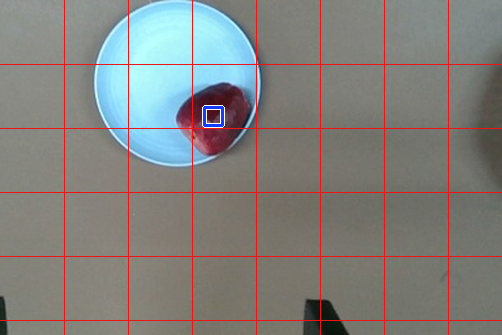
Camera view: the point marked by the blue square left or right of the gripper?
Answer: right
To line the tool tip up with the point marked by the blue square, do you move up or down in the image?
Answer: up
